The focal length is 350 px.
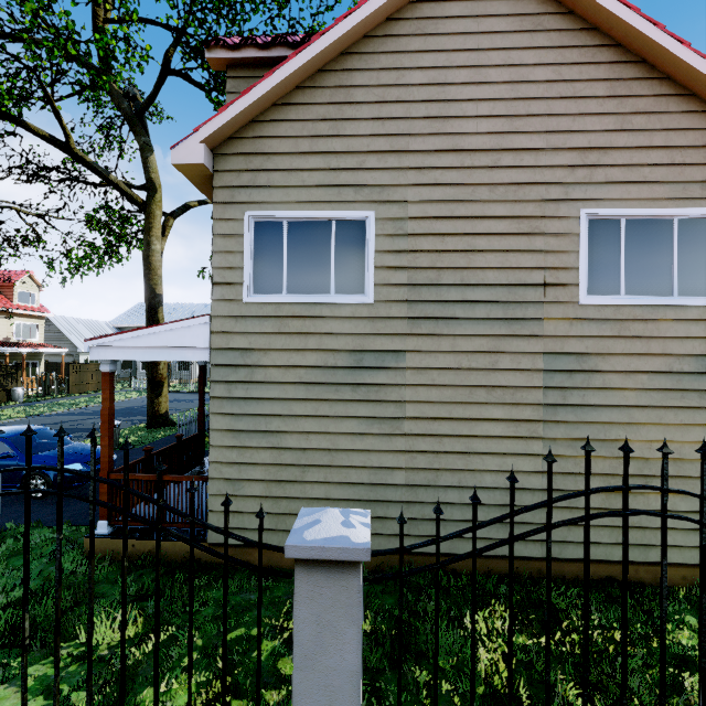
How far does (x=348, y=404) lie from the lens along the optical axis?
5.34 m

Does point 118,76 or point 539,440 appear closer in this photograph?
point 539,440

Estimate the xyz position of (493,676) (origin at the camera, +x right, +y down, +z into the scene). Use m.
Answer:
(1.43, 3.30, 3.59)

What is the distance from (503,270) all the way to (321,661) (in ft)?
16.5

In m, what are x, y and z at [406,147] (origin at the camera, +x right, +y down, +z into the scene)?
(0.80, -3.09, 5.30)

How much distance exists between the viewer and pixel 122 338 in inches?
218

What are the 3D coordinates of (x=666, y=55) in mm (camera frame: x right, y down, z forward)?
(4379, -4148, 4926)

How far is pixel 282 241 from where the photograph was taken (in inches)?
215

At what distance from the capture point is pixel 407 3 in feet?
17.5

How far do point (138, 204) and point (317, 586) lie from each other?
710 inches

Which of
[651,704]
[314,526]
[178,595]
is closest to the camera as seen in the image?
[314,526]

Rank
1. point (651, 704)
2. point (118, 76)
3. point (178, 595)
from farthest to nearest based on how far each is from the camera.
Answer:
point (118, 76) → point (178, 595) → point (651, 704)

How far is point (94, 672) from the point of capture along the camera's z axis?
3604mm

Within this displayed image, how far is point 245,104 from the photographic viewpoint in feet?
16.9

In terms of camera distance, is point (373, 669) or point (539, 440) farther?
point (539, 440)

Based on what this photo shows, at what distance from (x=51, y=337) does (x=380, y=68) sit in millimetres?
39975

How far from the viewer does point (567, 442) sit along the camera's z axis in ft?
17.0

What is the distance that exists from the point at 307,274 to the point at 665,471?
466 cm

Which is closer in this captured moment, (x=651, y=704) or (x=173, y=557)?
(x=651, y=704)

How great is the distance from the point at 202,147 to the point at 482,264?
176 inches

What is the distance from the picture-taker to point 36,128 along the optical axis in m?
13.8

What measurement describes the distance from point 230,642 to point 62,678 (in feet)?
5.20

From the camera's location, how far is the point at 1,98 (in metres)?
14.3
